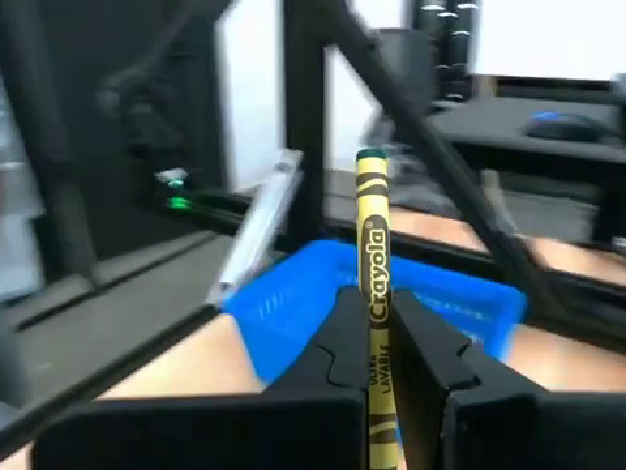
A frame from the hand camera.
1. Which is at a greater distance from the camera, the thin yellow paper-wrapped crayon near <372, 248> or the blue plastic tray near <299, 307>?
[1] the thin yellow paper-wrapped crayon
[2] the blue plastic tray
[2] the blue plastic tray
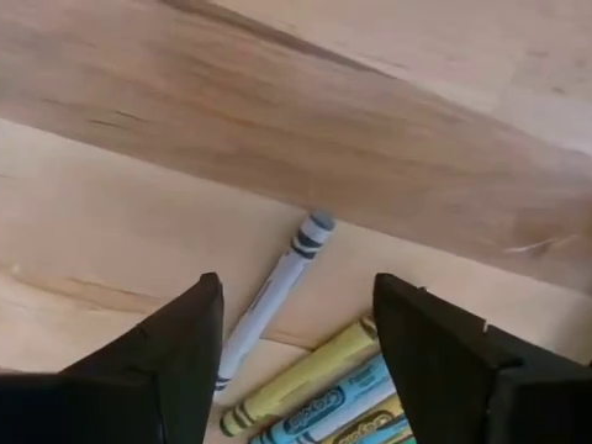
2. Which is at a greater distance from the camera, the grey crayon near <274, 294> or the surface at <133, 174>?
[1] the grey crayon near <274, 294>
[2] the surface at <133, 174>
[1] the grey crayon near <274, 294>
